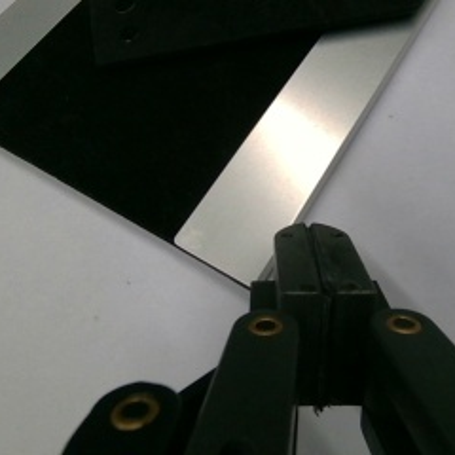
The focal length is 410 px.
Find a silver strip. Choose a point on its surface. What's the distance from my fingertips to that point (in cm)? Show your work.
Where the fingertips would meet: pixel (306, 251), depth ≈ 11.2 cm
Silver strip: pixel (304, 150), depth ≈ 13.9 cm
Ahead = object depth - fingertip depth = 13.9 - 11.2 = 2.7 cm
Right of the fingertips ≈ 0.1 cm
Down from the fingertips ≈ -3.2 cm
Distance = sqrt(ahead^2 + right^2 + down^2) = sqrt(2.7^2 + 0.1^2 + (-3.2)^2) = 4.2 cm
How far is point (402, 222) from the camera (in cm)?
12.9
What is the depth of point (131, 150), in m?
0.14
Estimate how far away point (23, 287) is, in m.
0.13
